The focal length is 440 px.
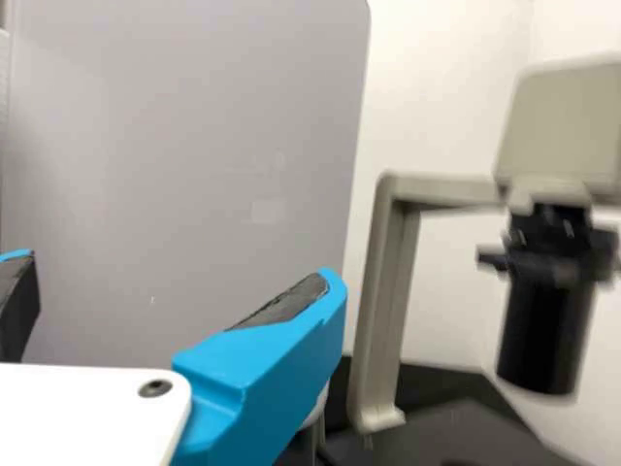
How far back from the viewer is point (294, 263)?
1.121 feet

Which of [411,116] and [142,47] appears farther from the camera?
[411,116]

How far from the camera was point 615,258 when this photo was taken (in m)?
0.24

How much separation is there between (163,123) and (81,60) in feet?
0.25

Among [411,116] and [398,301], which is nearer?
[398,301]

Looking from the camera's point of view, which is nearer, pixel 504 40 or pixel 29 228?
pixel 29 228

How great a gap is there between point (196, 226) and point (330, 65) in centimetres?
15.7

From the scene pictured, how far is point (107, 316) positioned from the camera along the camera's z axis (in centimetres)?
35.0

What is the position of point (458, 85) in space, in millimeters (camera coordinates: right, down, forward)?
(308, -305, 914)

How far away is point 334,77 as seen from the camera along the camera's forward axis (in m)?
0.32

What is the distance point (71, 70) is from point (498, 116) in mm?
842

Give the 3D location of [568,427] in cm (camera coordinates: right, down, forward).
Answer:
(44.2, 33.5, 75.1)

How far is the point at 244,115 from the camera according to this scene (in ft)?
1.07

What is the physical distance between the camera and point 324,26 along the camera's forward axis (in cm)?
31.8

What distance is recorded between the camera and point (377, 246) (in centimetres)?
36.7

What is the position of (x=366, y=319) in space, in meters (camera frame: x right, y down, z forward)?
(0.048, 0.075, 0.377)

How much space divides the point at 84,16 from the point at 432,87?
735 mm

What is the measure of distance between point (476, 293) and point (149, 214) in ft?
2.52

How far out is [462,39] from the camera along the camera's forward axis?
90.5 centimetres

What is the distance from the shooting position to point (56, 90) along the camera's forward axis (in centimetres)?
32.8

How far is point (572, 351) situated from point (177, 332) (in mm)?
275
